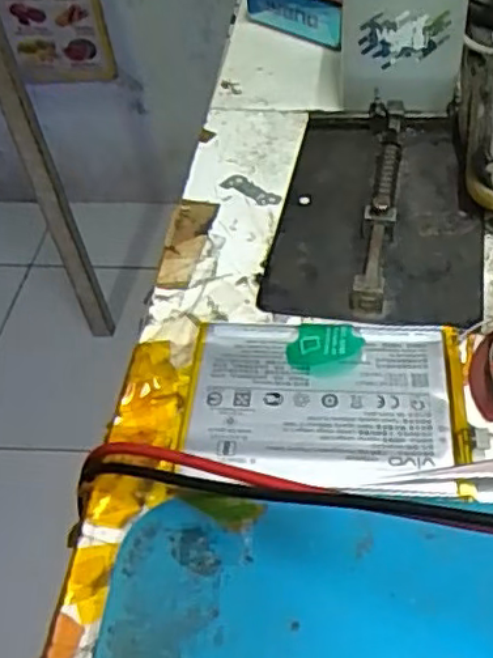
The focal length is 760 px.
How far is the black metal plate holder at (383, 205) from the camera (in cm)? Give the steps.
Endpoints: (263, 265), (483, 265)
Physical size ~ 8.7 cm
Apparent size = 483 - 263 = 220 px
Distance from the camera = focal length * physical size / apparent size = 760 * 8.7 / 220 = 30.1 cm
